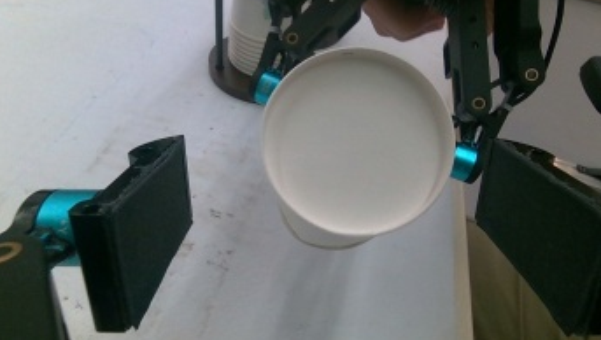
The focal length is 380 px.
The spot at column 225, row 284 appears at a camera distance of 0.229 metres.
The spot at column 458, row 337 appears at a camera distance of 0.227 metres.
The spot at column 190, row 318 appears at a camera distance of 0.215 metres.
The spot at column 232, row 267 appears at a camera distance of 0.237 metres.
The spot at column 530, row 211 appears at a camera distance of 0.083 metres.
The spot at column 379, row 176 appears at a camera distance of 0.137 metres.
